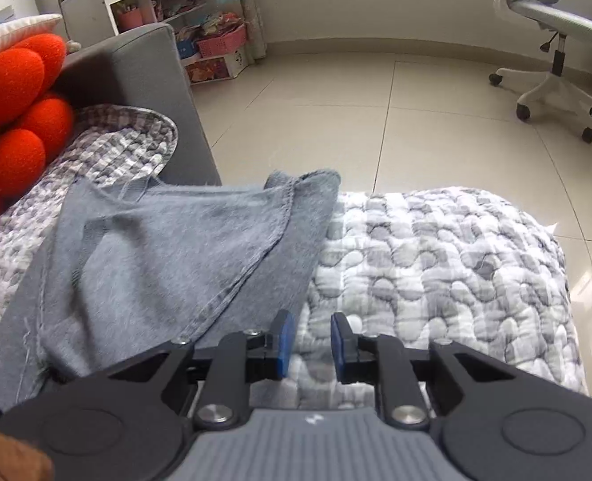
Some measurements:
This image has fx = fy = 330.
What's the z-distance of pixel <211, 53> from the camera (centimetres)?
153.8 centimetres
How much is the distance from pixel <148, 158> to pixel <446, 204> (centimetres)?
45.9 centimetres
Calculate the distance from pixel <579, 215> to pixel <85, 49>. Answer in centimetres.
129.5 centimetres
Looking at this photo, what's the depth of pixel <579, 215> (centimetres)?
67.7 centimetres
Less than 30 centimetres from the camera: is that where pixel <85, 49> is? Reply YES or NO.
NO
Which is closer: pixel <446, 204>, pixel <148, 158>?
Pixel <446, 204>
